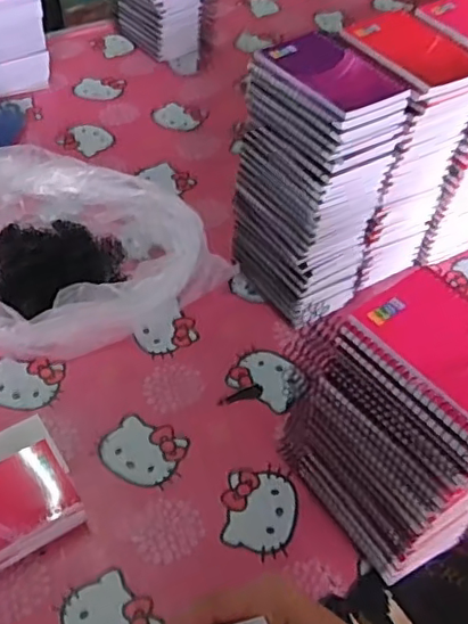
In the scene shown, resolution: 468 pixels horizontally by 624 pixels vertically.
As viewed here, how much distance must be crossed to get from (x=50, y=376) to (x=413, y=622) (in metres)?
0.44

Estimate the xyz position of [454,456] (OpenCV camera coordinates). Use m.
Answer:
(0.147, 0.097, 0.471)

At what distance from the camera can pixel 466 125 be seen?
28.96 inches

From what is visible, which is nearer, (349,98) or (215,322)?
(349,98)

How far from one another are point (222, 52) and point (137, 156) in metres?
0.35

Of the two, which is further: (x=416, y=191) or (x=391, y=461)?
(x=416, y=191)

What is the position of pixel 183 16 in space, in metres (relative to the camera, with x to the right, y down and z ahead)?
(-0.091, -0.525, 1.189)

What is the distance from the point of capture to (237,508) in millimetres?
671

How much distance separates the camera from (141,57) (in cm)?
123.7

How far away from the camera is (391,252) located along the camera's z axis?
0.85m

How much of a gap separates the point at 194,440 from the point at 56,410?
15.5cm

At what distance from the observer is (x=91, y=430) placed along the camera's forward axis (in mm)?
712

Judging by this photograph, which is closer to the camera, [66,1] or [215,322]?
[215,322]

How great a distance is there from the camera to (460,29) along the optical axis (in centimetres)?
74.4

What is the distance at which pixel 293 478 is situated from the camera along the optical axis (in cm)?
69.3

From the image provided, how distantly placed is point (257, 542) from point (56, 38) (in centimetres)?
102.1

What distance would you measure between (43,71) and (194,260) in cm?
55.6

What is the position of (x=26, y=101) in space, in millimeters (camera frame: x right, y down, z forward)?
(-352, -356, 1109)

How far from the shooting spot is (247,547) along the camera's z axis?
25.38 inches

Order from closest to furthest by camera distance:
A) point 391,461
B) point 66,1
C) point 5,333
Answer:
point 391,461 → point 5,333 → point 66,1

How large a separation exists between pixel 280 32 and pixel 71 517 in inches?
40.85

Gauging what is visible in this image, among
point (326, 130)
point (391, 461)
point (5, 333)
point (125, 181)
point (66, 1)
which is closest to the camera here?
point (391, 461)

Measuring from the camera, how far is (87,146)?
105.5 centimetres
